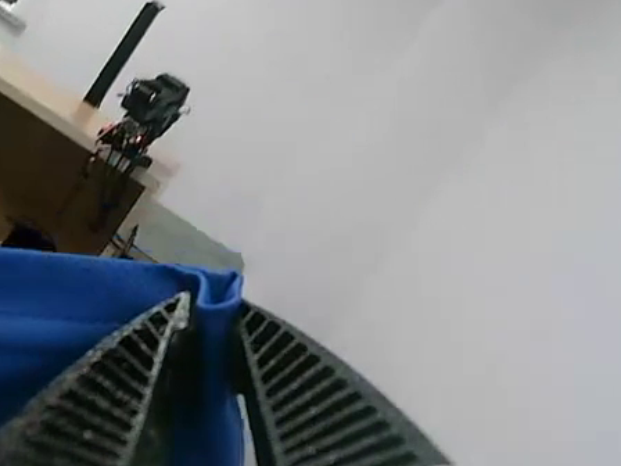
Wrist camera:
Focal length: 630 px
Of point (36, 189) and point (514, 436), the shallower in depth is point (514, 436).
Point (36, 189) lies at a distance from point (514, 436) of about 0.94 metres.
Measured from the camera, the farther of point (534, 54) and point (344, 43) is point (344, 43).
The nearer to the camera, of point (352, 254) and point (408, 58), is point (352, 254).
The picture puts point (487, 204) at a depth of 1.40 metres.
